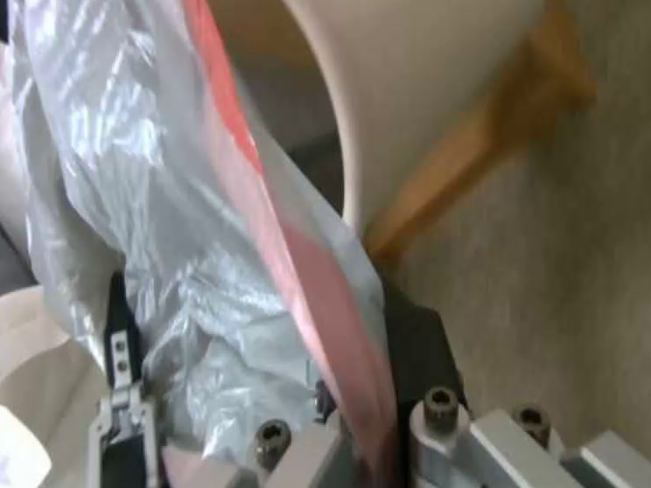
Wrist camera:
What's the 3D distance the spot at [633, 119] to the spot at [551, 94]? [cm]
8.7
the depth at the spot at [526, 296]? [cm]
52.8
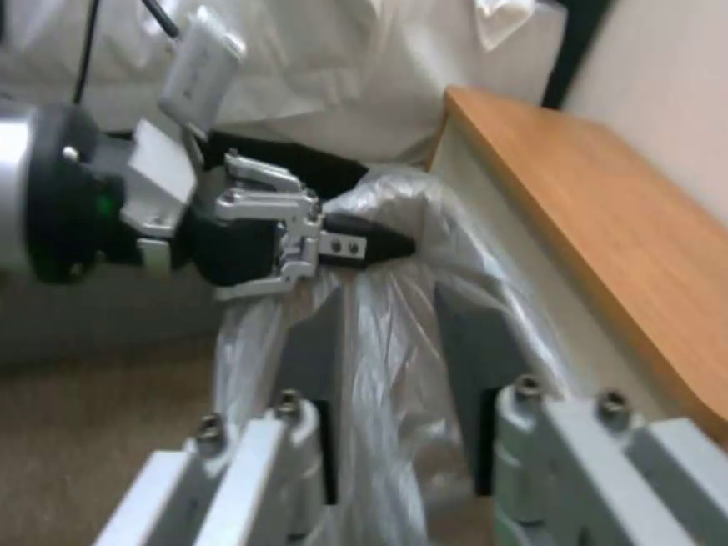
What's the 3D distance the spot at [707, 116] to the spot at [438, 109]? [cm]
34.2
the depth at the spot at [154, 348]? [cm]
64.6
